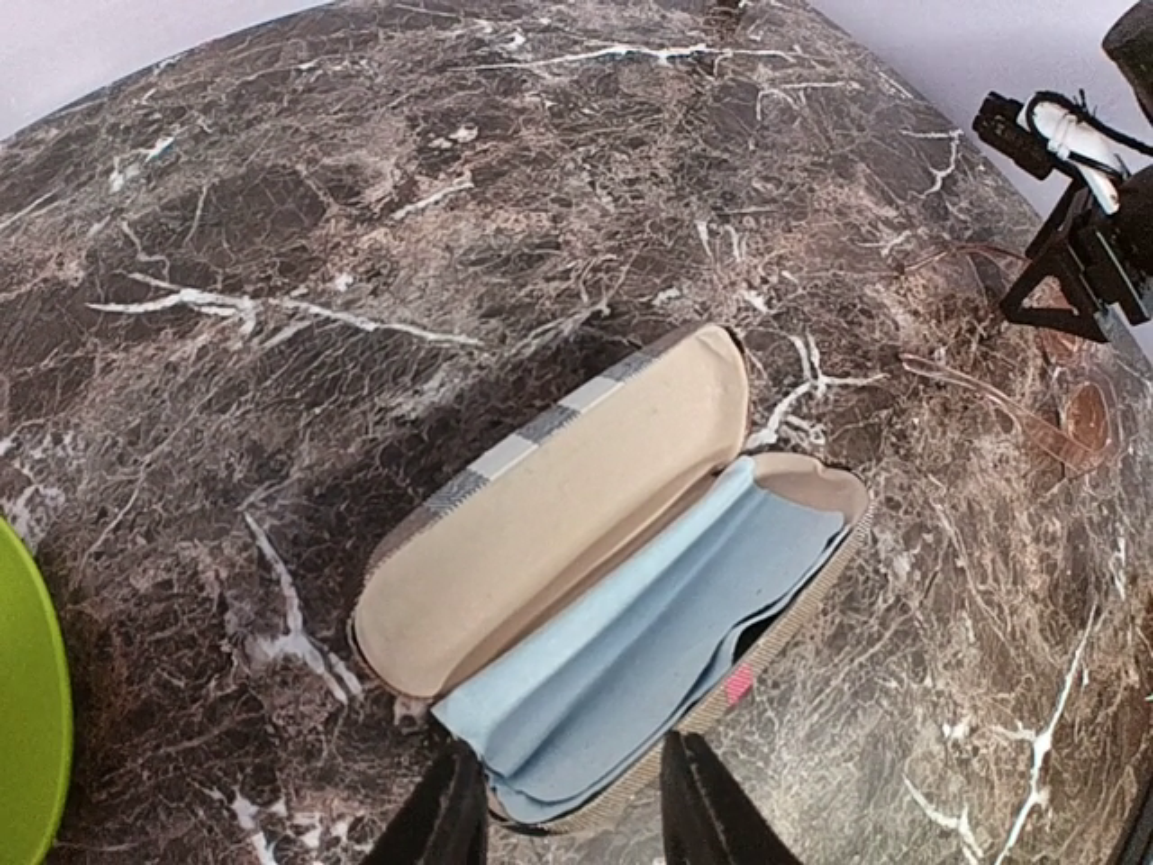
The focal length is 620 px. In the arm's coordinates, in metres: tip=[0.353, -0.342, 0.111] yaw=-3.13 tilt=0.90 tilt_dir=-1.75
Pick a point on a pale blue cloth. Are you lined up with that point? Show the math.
Pale blue cloth: pixel (559, 716)
Going straight down, the gripper lands at: (512, 744)
Error right in the picture ~ 0.014 m
Error up in the picture ~ 0.009 m
Picture right, in the arm's axes = (cos(yaw), sin(yaw)) = (cos(-3.13), sin(-3.13)) = (-1.000, -0.012)
Picture up, in the arm's axes = (-sin(yaw), cos(yaw)) = (0.012, -1.000)
Move = error right * picture right + error up * picture up = 0.014 * (-1.000, -0.012) + 0.009 * (0.012, -1.000) = (-0.014, -0.009) m
New position = tip + move = (0.353, -0.342) + (-0.014, -0.009) = (0.339, -0.351) m
Length of the move = sqrt((-0.014)**2 + (-0.009)**2) = 0.017 m
Lined up (within 0.02 m)? 0.017 < 0.02, so yes
